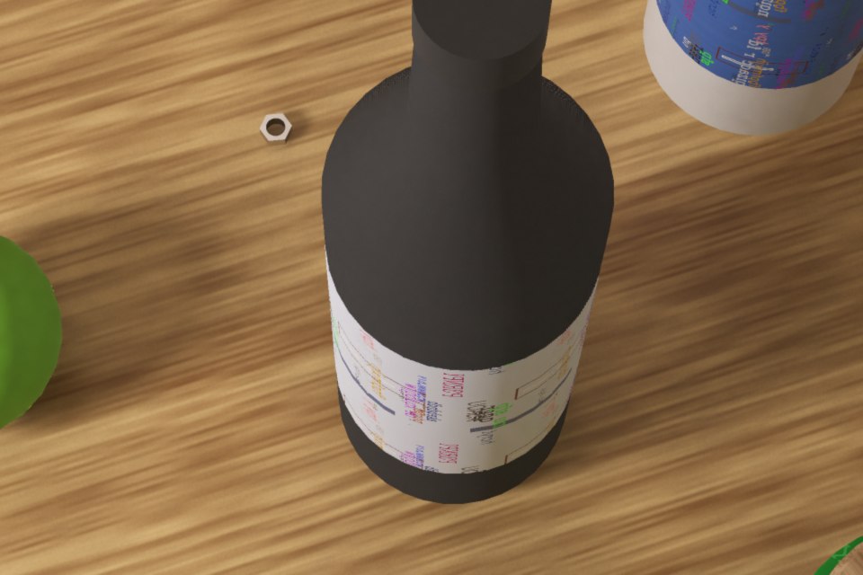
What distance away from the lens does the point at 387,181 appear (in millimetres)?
591

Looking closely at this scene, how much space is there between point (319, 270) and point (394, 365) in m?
0.160

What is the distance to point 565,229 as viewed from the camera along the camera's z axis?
60.3cm

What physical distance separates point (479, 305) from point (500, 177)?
0.146ft

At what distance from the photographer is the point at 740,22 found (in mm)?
756

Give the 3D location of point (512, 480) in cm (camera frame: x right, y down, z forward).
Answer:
(2.6, 6.2, 78.1)

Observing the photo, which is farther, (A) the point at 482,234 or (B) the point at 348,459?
(B) the point at 348,459

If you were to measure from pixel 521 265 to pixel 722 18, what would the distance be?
0.191 metres

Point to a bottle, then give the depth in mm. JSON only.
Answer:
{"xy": [463, 253], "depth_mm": 594}

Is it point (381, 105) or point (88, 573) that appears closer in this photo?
point (381, 105)

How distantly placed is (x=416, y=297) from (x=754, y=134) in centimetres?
25.8

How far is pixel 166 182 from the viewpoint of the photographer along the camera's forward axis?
0.826m

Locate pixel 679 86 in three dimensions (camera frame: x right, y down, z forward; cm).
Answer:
(8.4, -6.8, 82.5)

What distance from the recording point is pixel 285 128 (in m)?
0.827

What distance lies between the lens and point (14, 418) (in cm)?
77.1

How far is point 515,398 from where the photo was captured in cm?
68.5

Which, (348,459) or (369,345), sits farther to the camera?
(348,459)

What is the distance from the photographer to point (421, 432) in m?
0.714
